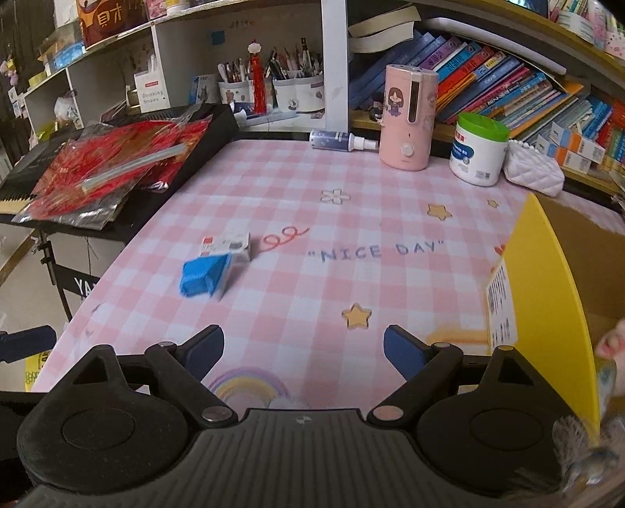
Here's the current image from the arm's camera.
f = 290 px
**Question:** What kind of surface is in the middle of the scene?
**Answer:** It is a desk or table with a pink-and-white checked covering.

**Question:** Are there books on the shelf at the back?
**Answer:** Yes, there are.

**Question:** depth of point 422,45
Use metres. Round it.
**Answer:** approx. 0.40 m

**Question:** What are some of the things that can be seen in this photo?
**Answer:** There are books, pens in holders, a pink cylindrical device, a tub, a blue packet, a yellow box and a keyboard instrument.

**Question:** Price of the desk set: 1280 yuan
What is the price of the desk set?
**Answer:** The desk set costs 1280 yuan.

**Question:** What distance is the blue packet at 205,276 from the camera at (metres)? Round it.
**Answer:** approx. 0.26 m

